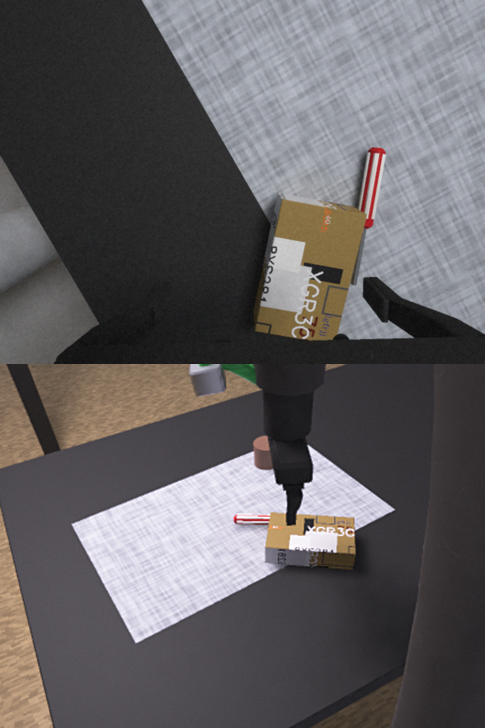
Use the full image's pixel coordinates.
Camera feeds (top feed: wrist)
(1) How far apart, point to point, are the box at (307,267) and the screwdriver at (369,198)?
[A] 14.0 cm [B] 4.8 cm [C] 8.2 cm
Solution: C
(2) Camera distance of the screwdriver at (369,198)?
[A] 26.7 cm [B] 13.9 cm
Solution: A
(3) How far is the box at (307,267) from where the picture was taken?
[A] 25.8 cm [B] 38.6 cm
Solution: A
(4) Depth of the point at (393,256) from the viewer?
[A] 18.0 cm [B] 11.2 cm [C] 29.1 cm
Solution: C
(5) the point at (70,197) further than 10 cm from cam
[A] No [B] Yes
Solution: B
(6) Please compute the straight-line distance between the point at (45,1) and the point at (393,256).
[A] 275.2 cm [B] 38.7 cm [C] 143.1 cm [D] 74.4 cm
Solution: B
